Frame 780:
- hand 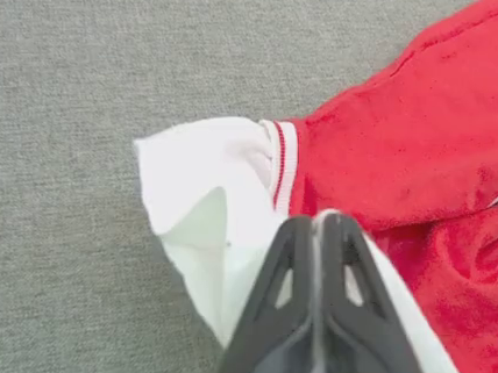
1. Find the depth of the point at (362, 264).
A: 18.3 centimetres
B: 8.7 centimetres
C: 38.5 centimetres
B
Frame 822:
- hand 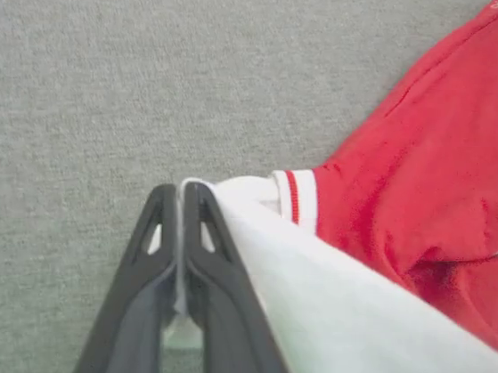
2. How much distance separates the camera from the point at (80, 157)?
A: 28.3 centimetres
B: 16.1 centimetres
B
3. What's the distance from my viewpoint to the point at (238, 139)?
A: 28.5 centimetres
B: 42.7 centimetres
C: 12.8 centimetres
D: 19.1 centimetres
D
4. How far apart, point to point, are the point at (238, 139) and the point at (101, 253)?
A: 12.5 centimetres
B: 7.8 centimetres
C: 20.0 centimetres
B
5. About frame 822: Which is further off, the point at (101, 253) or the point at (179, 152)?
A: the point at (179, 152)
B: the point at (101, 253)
A
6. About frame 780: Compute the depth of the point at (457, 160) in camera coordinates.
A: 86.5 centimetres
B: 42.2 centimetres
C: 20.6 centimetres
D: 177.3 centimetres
C
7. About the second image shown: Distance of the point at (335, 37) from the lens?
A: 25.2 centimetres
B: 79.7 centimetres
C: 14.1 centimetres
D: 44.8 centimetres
A
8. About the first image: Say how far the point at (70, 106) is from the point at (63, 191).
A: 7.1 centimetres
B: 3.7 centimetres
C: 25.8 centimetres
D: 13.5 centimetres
B
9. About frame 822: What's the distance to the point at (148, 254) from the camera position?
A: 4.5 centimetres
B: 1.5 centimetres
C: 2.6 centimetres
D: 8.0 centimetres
D
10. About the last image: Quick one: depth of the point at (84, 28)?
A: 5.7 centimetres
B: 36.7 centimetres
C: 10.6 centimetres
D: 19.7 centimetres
D
